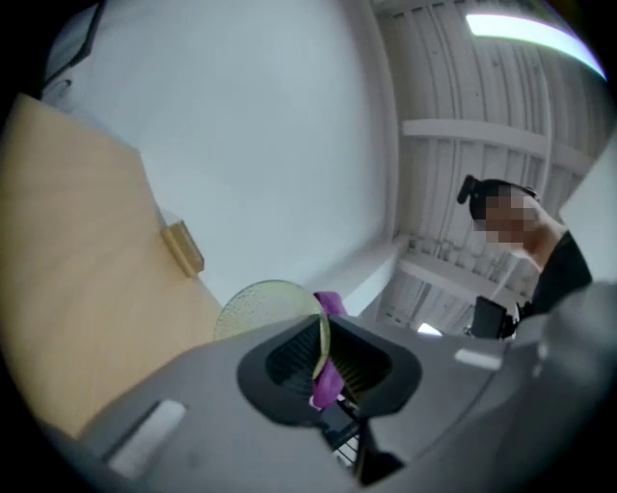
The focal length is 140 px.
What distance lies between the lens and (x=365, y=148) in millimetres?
1036

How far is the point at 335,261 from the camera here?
1281 millimetres

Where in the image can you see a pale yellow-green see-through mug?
[262, 311]

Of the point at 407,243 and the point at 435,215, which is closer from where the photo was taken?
the point at 435,215

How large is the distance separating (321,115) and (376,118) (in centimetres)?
65.1

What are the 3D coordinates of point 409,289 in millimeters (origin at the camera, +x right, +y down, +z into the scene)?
(1615, 758, 2139)

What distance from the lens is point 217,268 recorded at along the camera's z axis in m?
0.689

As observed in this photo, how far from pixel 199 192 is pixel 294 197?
0.502 metres

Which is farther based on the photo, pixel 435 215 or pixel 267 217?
pixel 435 215

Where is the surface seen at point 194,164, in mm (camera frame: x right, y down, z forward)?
(-513, -348, 472)

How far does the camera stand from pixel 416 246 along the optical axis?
175.2 cm

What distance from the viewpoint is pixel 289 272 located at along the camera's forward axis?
3.288 ft

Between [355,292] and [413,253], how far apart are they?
46.12 inches

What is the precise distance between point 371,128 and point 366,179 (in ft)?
1.503

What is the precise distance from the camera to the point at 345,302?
116.3 centimetres

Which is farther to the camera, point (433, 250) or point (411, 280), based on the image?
point (411, 280)

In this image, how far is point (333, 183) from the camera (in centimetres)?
96.5

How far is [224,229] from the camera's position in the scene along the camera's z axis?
655 millimetres
